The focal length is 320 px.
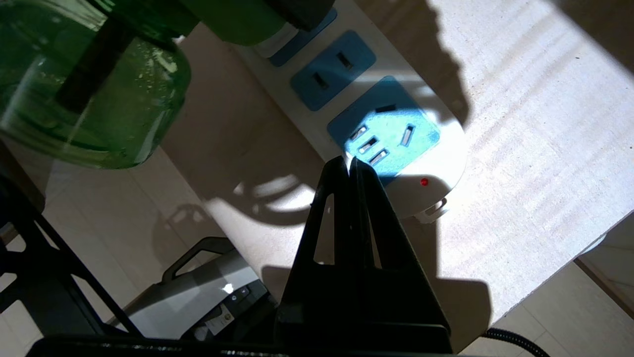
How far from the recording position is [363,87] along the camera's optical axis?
0.455ft

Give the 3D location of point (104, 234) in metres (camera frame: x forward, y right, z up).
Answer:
(1.023, -0.702, -0.179)

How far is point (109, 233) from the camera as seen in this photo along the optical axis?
101.9 cm

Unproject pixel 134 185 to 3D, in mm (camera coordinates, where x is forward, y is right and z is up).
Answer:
(1011, -594, -21)

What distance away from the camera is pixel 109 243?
1.02 meters

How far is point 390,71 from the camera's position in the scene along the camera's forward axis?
0.14m

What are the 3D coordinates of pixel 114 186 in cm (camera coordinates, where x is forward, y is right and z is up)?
(102.9, -67.2, -2.3)

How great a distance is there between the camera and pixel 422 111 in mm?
133

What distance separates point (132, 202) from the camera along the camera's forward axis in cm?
100.6

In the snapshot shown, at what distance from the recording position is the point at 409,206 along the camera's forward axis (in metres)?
0.14

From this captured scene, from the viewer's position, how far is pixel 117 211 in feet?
3.34

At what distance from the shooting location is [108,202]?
40.47 inches
